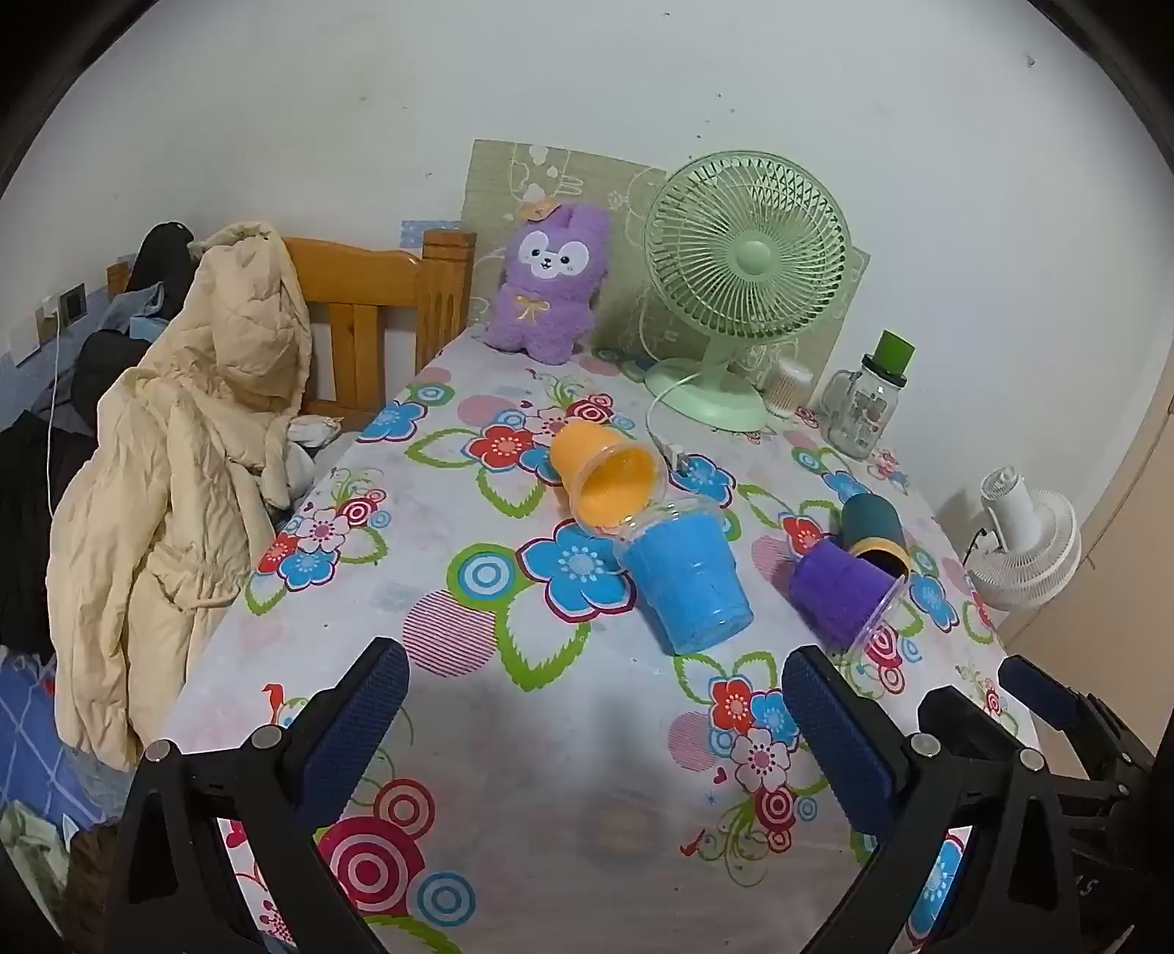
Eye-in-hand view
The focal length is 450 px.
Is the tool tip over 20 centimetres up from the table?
No.
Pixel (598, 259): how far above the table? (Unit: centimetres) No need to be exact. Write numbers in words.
Fourteen centimetres.
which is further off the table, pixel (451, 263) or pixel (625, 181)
Pixel (625, 181).
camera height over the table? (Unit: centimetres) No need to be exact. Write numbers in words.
Twenty-three centimetres.
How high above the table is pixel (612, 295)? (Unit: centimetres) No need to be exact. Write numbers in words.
Eight centimetres.
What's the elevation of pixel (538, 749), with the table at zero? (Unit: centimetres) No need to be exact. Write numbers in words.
Zero centimetres.
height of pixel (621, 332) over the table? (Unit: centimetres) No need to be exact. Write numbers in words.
Three centimetres.
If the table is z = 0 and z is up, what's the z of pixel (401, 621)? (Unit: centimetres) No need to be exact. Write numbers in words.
Zero centimetres.
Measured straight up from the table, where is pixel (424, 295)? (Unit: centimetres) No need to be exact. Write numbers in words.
Five centimetres.
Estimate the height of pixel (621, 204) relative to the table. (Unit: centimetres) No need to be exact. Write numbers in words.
Twenty-two centimetres.
